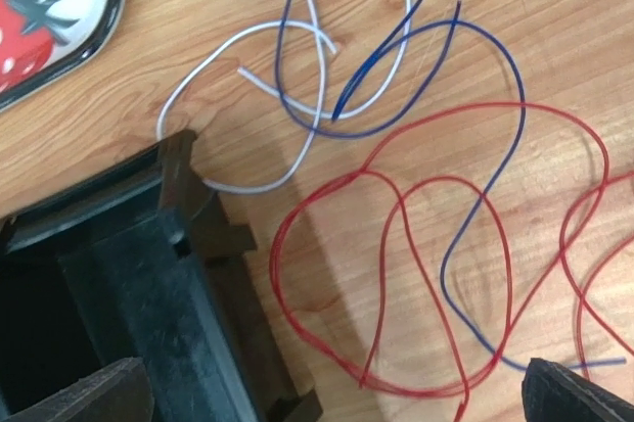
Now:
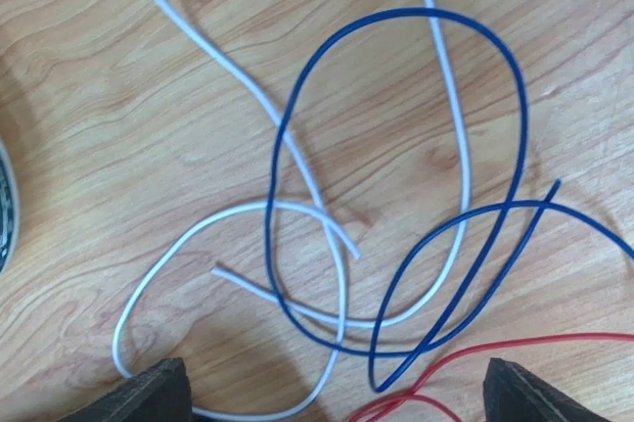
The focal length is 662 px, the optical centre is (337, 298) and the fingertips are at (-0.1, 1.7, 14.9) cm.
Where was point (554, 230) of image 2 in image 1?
[461, 54]
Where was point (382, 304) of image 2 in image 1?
[345, 100]
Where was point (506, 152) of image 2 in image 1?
out of view
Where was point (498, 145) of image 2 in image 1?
out of view
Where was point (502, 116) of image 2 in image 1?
out of view
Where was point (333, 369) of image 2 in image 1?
[307, 151]
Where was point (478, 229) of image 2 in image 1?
[413, 51]
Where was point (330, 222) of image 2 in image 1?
[320, 33]
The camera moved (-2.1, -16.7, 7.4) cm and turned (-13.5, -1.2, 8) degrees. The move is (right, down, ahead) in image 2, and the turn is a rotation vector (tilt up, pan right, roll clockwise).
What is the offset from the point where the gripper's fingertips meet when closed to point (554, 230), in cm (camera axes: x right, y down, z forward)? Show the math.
Match in image 1: (461, 54)
Lens distortion: small
Without the rotation = (461, 54) rotated by (13.5, 1.2, -8) degrees = (441, -164)
Parallax in y = -164 - 230 = -394 px
Pixels from centre = -164 - 298 = -462 px
Depth = (focal length × move down - pixels from centre × move ahead) / parallax = (662 × (-16.7) - (-462) × 7.4) / (-394) = (-11055.4 - (-3418.8)) / (-394) = -7636.6 / (-394) = 19.4 cm
Right of the camera = (x - centre x) × depth / focal length = (554 - 337) × 19.4 / 662 = 6.4 cm
Down from the camera = (y - centre y) × depth / focal length = (230 - 298) × 19.4 / 662 = -2.0 cm
Offset = (right, down, depth) - fingertips = (6.4, -2.0, 19.4) - (-0.1, 1.7, 14.9) = (6.5, -3.7, 4.5) cm
Between the fingers? no
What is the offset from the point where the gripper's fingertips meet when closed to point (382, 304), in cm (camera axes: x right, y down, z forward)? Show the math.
Match in image 1: (345, 100)
Lens distortion: small
Without the rotation = (345, 100) rotated by (13.5, 1.2, -8) degrees = (318, -86)
Parallax in y = -86 - 304 = -390 px
Pixels from centre = -86 - 298 = -384 px
Depth = (focal length × move down - pixels from centre × move ahead) / parallax = (662 × (-16.7) - (-384) × 7.4) / (-390) = (-11055.4 - (-2841.6)) / (-390) = -8213.8 / (-390) = 21.1 cm
Right of the camera = (x - centre x) × depth / focal length = (382 - 337) × 21.1 / 662 = 1.4 cm
Down from the camera = (y - centre y) × depth / focal length = (304 - 298) × 21.1 / 662 = 0.2 cm
Offset = (right, down, depth) - fingertips = (1.4, 0.2, 21.1) - (-0.1, 1.7, 14.9) = (1.5, -1.5, 6.2) cm
Between the fingers? no
